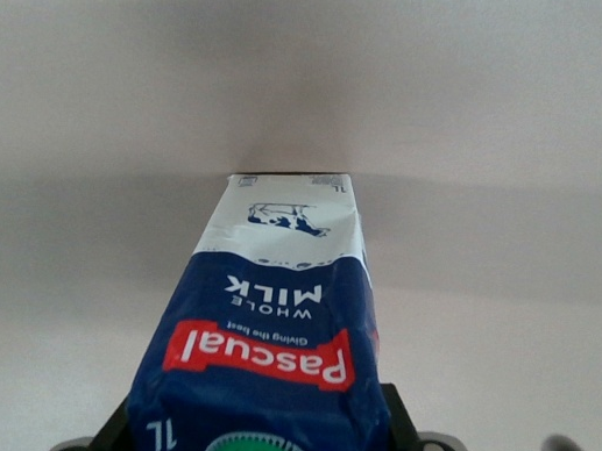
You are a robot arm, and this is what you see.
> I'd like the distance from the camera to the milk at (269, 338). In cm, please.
Roughly 12.9 centimeters.
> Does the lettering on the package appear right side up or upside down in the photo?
Upside down
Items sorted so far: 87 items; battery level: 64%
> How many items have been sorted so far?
So far, 87 items have been sorted.
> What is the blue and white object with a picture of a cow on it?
A milk carton
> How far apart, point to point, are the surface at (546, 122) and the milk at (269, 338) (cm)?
Roughly 20.8 centimeters.
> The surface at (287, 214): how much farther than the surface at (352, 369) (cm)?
Roughly 8.8 centimeters.
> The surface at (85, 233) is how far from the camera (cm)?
Roughly 31.3 centimeters.
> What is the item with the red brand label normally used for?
Holding milk for drinking
